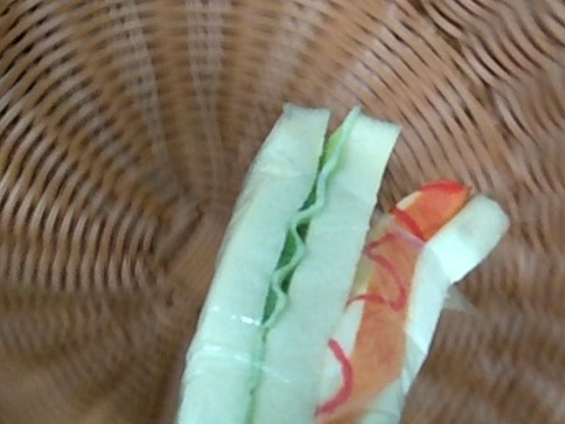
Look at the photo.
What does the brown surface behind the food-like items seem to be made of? Woven wicker
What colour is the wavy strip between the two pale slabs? Light green
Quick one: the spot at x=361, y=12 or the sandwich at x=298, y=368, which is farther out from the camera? spot at x=361, y=12
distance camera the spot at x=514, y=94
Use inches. 8.1
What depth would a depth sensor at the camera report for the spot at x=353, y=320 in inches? 5.1
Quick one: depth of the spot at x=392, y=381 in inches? 4.9
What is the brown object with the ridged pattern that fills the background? A basket
